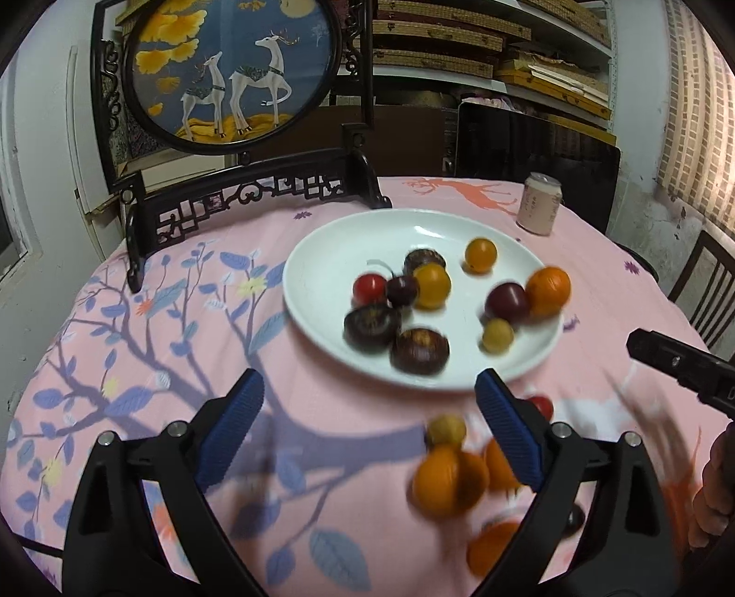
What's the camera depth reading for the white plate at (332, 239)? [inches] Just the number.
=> 12.0
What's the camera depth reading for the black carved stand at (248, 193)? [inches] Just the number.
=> 14.6
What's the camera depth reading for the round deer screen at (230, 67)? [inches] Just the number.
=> 9.6
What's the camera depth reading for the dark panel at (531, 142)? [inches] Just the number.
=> 36.0
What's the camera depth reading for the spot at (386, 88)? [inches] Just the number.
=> 37.3
